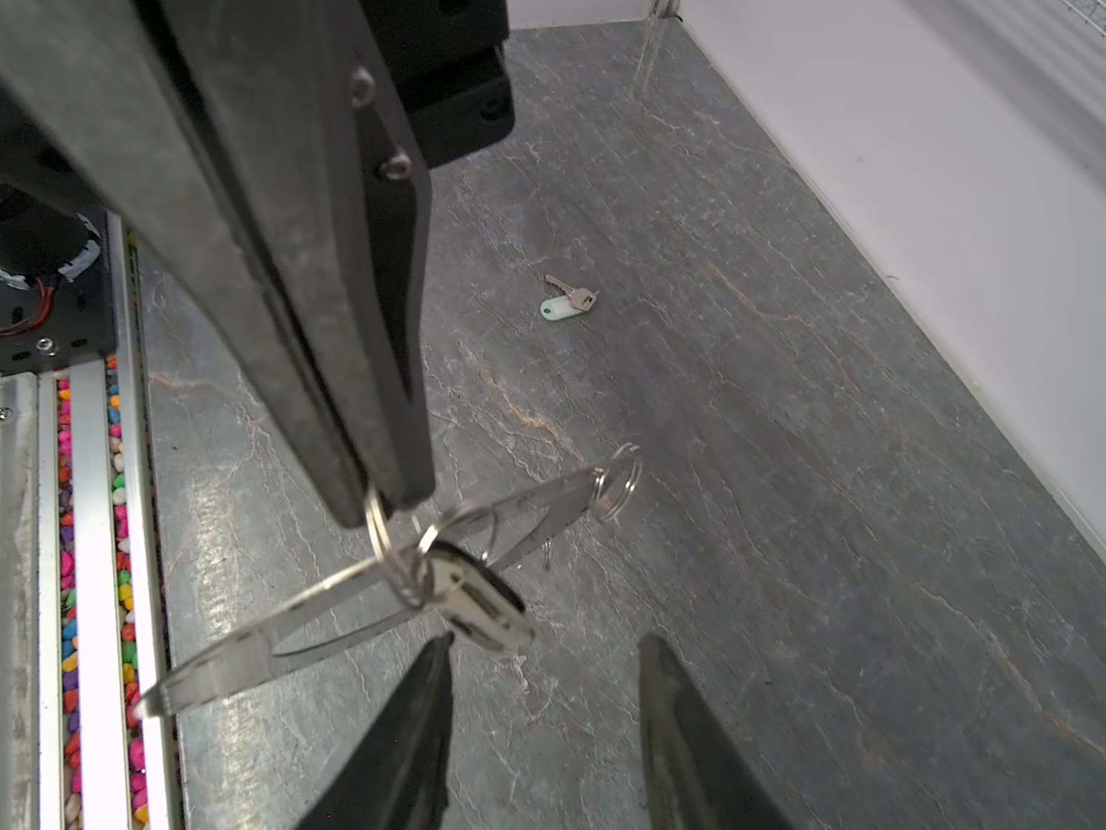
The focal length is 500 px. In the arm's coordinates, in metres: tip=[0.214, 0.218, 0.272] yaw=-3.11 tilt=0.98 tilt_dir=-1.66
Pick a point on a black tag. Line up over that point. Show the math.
Black tag: pixel (480, 598)
Spot straight below the gripper: (473, 672)
Offset right in the picture ~ -0.013 m
Offset up in the picture ~ 0.009 m
Picture right, in the arm's axes = (cos(yaw), sin(yaw)) = (cos(-3.11), sin(-3.11)) = (-1.000, -0.032)
Picture up, in the arm's axes = (-sin(yaw), cos(yaw)) = (0.032, -1.000)
Move = offset right * picture right + offset up * picture up = -0.013 * (-1.000, -0.032) + 0.009 * (0.032, -1.000) = (0.013, -0.009) m
New position = tip + move = (0.214, 0.218) + (0.013, -0.009) = (0.227, 0.209) m
Distance to move = sqrt(0.013**2 + (-0.009)**2) = 0.016 m
Already lined up (within 0.02 m)? 0.016 < 0.02, so yes
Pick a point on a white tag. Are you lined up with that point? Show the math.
White tag: pixel (567, 306)
Spot straight below the gripper: (473, 672)
Offset right in the picture ~ 0.071 m
Offset up in the picture ~ 0.282 m
Picture right, in the arm's axes = (cos(yaw), sin(yaw)) = (cos(-3.11), sin(-3.11)) = (-1.000, -0.032)
Picture up, in the arm's axes = (-sin(yaw), cos(yaw)) = (0.032, -1.000)
Move = offset right * picture right + offset up * picture up = 0.071 * (-1.000, -0.032) + 0.282 * (0.032, -1.000) = (-0.062, -0.284) m
New position = tip + move = (0.214, 0.218) + (-0.062, -0.284) = (0.152, -0.066) m
Distance to move = sqrt((-0.062)**2 + (-0.284)**2) = 0.291 m
Lined up (within 0.02 m)? 0.291 >= 0.02, so no
